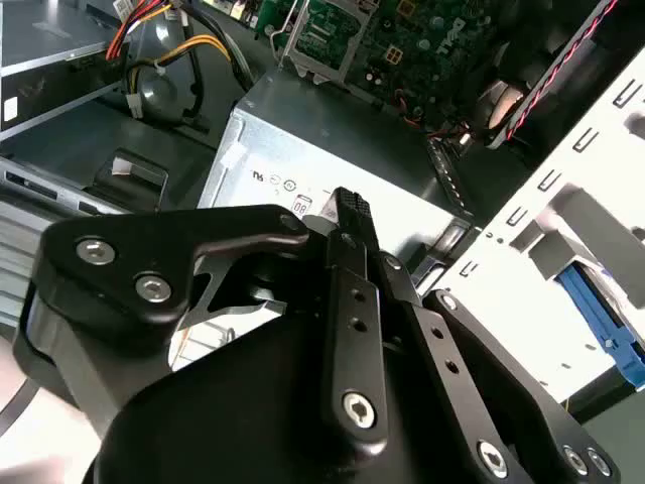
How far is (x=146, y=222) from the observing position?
8.7 centimetres

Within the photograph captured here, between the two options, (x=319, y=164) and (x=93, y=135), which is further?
(x=93, y=135)

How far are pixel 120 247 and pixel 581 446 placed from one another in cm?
10.2

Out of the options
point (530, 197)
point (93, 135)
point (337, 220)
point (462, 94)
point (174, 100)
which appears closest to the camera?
point (337, 220)

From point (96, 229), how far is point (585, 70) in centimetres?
19.5

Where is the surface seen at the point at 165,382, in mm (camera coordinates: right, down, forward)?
(-25, 23, 63)

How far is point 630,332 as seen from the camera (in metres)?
0.29

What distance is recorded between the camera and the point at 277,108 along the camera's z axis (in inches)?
8.47

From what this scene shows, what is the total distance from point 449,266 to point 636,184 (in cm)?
26.7

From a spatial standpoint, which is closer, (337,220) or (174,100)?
(337,220)

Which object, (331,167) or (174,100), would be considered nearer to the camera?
(331,167)

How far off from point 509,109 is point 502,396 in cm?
17.0

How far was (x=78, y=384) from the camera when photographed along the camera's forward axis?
70 millimetres

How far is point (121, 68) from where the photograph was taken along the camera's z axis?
0.31 m

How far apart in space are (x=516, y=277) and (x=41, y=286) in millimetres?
447

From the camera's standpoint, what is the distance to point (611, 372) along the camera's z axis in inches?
65.64

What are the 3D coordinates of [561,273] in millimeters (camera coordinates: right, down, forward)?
(226, 32, 372)

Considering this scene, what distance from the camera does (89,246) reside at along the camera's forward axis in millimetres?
74

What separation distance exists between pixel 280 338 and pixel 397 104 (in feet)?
0.91

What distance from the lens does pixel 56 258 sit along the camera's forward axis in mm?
68

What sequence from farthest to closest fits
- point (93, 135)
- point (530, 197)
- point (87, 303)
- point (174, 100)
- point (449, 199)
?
1. point (174, 100)
2. point (93, 135)
3. point (449, 199)
4. point (530, 197)
5. point (87, 303)

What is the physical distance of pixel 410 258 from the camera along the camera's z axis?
0.23 metres

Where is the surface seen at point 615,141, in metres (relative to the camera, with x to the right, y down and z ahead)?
(0.253, -0.085, 0.339)
